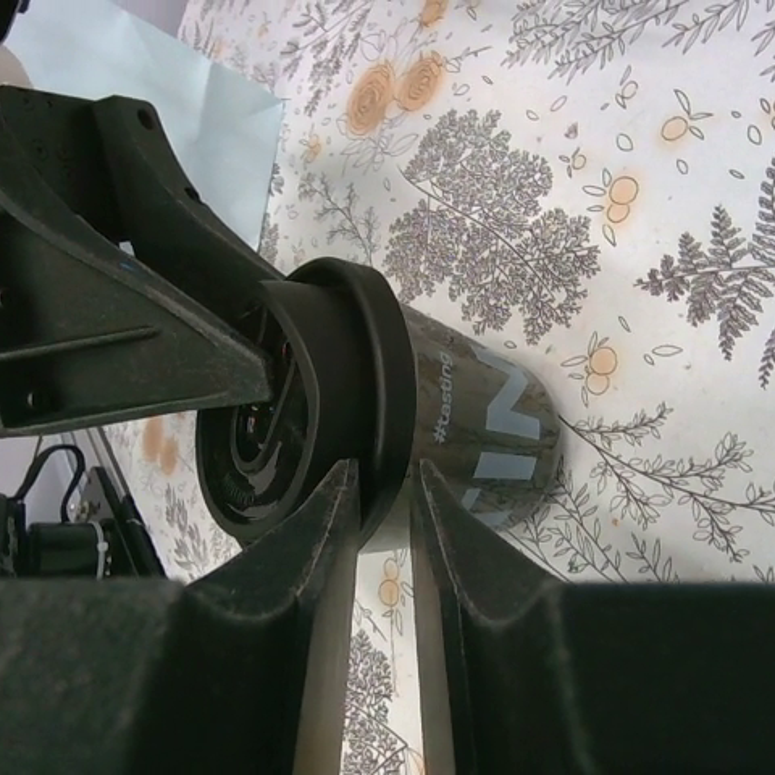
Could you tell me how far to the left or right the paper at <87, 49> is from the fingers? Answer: left 164mm
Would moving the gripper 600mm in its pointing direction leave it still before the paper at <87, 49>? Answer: no
